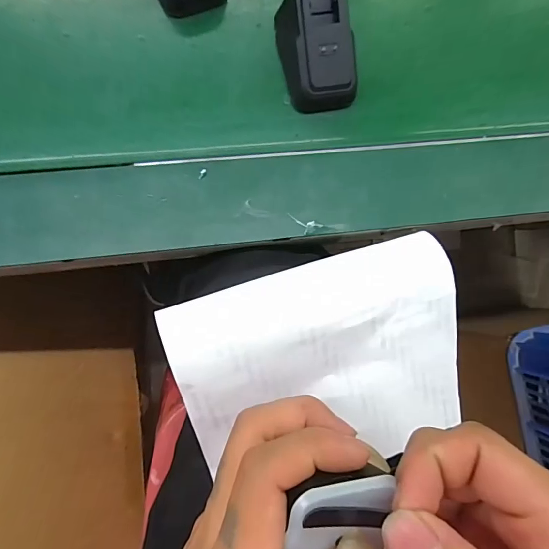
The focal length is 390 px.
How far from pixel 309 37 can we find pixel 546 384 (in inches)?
21.64

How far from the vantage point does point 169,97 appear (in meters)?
0.24

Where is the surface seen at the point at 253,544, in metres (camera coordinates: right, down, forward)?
(-0.006, 0.084, 0.125)

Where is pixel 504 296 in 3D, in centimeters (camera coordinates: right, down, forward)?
(61.4, 5.9, 102.5)

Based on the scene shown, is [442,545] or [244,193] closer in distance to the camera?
[442,545]

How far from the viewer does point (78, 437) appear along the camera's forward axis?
545 mm

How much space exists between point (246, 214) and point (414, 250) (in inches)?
4.04

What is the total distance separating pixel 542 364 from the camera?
547 mm

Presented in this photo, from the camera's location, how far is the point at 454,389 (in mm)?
256

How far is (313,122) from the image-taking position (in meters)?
0.25

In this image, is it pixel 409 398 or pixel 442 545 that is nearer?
pixel 442 545

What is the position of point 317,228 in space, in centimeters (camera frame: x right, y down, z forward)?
(2.6, -2.8, 23.5)

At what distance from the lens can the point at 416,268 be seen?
226 millimetres

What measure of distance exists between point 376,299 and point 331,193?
70 millimetres

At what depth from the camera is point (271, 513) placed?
12.8cm

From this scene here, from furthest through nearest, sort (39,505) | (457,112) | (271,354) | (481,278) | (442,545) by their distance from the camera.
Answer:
(481,278)
(39,505)
(457,112)
(271,354)
(442,545)

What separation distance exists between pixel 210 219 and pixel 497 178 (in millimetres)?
186

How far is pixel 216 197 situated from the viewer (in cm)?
23.0

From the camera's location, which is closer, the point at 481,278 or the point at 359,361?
the point at 359,361

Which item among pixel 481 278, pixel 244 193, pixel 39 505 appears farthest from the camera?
pixel 481 278

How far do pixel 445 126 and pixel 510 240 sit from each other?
90.5 centimetres

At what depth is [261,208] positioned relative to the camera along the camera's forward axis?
0.23 metres

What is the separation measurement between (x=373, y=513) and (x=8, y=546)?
0.55m
